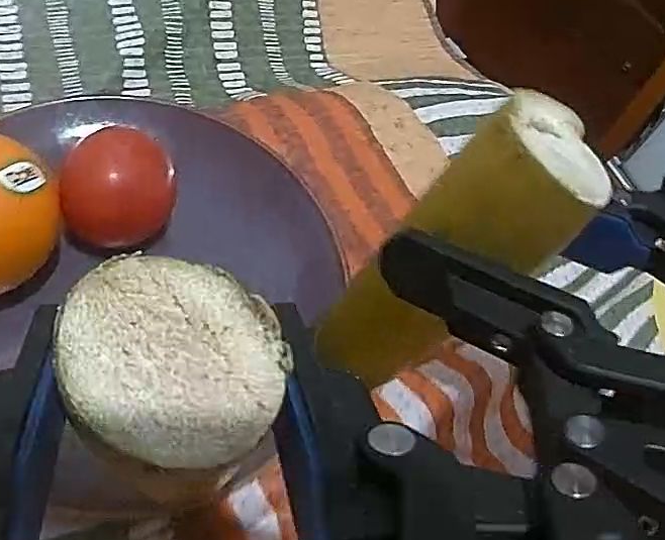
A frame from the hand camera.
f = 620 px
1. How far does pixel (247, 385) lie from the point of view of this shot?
4.0 in
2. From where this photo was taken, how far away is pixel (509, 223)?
5.3 in
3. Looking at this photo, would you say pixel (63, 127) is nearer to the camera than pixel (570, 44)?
yes
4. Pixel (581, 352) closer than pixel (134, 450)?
no
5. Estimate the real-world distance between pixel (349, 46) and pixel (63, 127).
9.4 in
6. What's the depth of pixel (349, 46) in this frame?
16.8 in
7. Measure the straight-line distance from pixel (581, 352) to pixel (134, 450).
3.3 in
